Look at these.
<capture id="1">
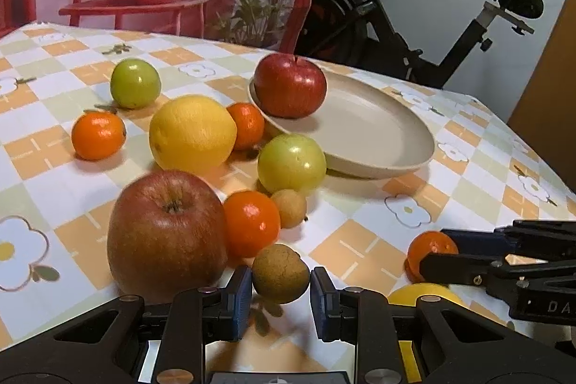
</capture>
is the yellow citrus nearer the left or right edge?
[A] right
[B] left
B
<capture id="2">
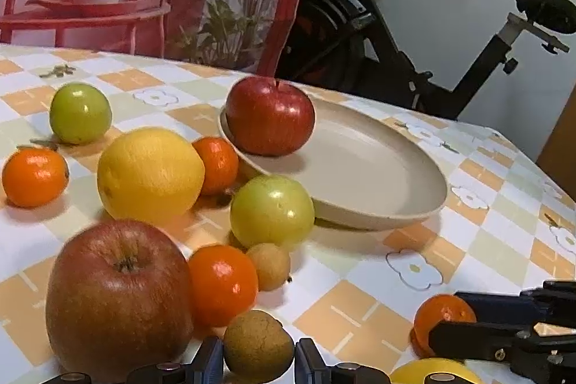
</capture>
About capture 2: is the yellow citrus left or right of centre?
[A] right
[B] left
B
